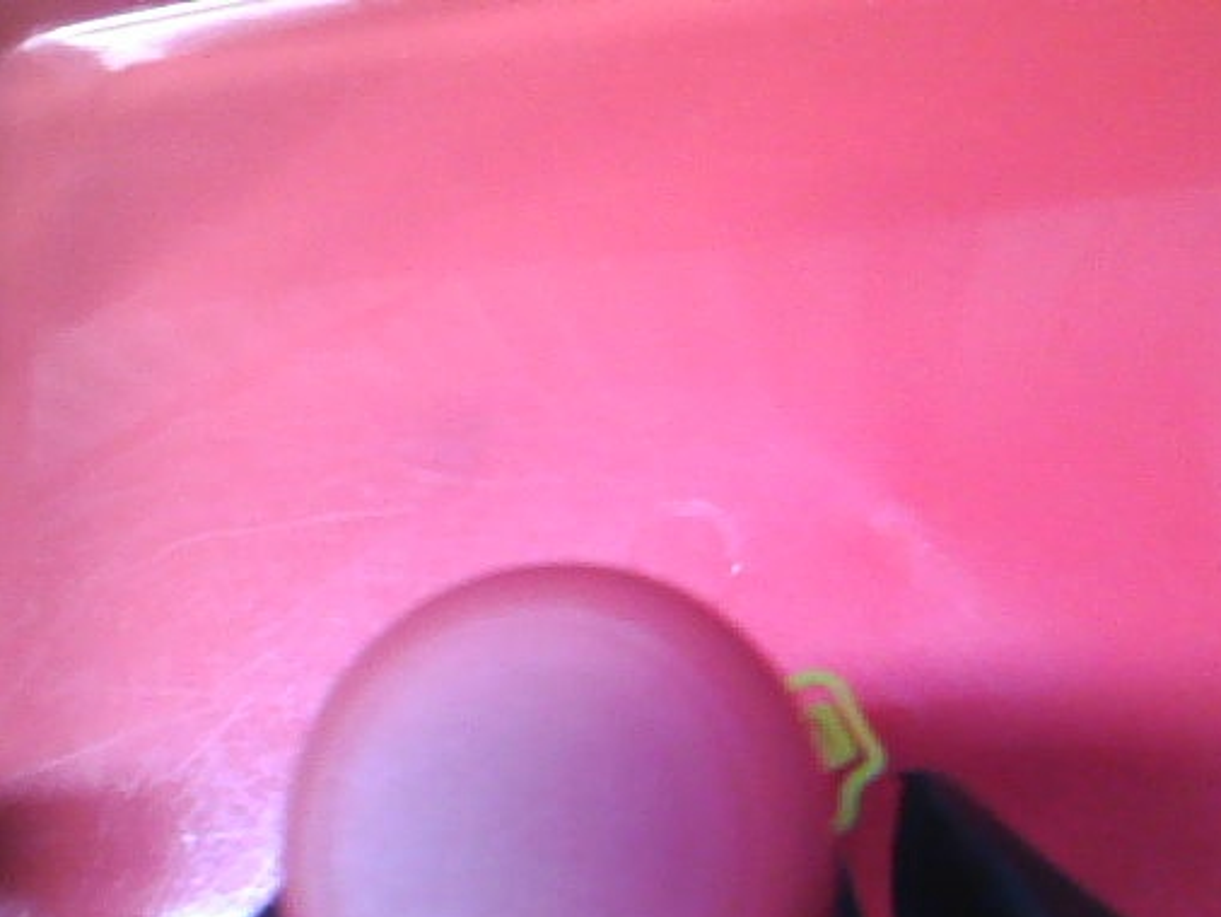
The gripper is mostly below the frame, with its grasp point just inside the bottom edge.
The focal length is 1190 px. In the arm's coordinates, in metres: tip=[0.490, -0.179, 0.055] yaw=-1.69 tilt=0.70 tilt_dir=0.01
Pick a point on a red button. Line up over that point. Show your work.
Red button: at (561, 857)
Going straight down, the gripper lands at: (677, 877)
Offset right in the picture: about -0.003 m
Offset up in the picture: about -0.001 m
Picture right, in the arm's axes = (cos(yaw), sin(yaw)) = (cos(-1.69), sin(-1.69)) = (-0.119, -0.993)
Picture up, in the arm's axes = (-sin(yaw), cos(yaw)) = (0.993, -0.119)
Move = offset right * picture right + offset up * picture up = -0.003 * (-0.119, -0.993) + (-0.001) * (0.993, -0.119) = (-0.001, 0.003) m
Goal = tip + move = (0.490, -0.179) + (-0.001, 0.003) = (0.489, -0.176) m
Length of the move = sqrt((-0.001)^2 + 0.003^2) = 0.003 m
Lined up before moving (within 0.02 m)? 0.003 < 0.02, so yes
